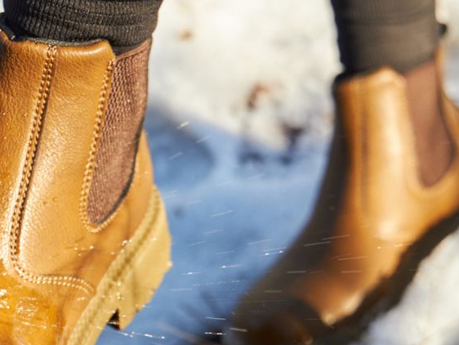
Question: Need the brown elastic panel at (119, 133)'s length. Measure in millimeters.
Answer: around 95 mm

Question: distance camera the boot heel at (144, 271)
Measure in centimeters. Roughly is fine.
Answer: around 76 cm

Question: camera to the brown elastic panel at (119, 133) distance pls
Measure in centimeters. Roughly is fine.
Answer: around 71 cm

